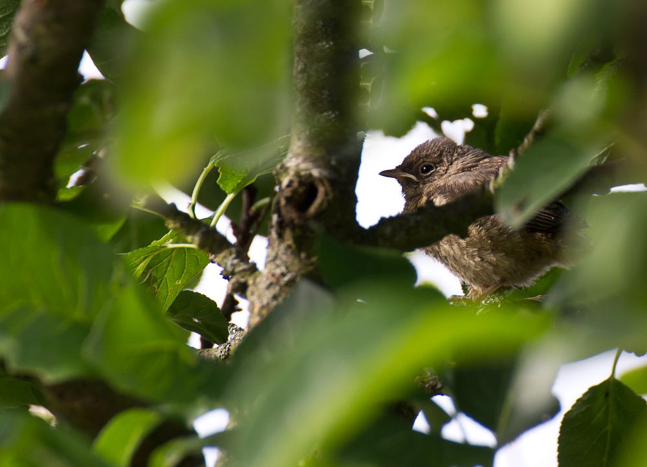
the bird at (486, 234) how wide
1) 28 millimetres 2) 49 millimetres
Answer: 2
From this vantage point, how far off is the bird at (486, 234)?
1) 149 millimetres 2) 419 millimetres 3) 210 millimetres 4) 297 millimetres
Answer: 2
